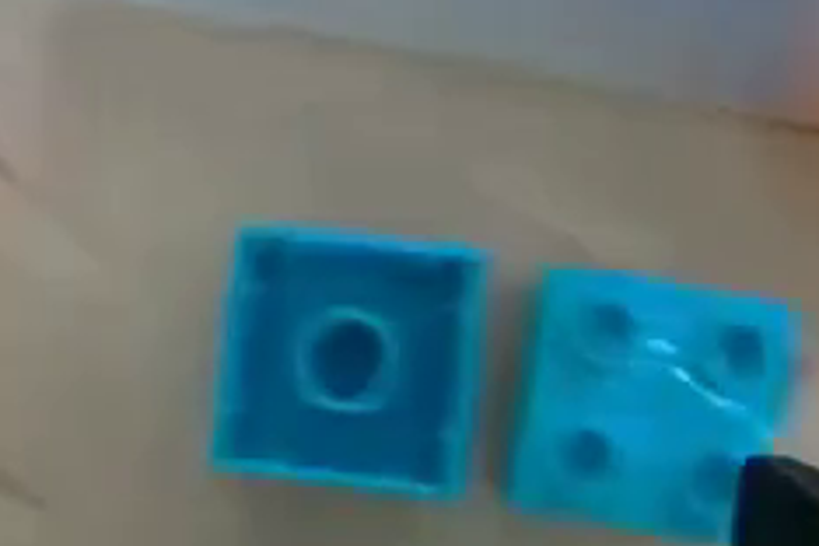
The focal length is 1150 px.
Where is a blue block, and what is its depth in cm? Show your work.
Pixel: (351, 316)
Opposite edges: (225, 346), (476, 374)
Size in pixels = √((476 - 225)² + (374 - 346)²) = 253 px
True size ≈ 3.2 cm
Depth = focal length · true size / size in pixels = 1150 · 3.2 / 253 = 14.5 cm
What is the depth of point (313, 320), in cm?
15.0
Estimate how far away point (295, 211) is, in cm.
17.2
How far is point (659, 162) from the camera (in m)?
0.166
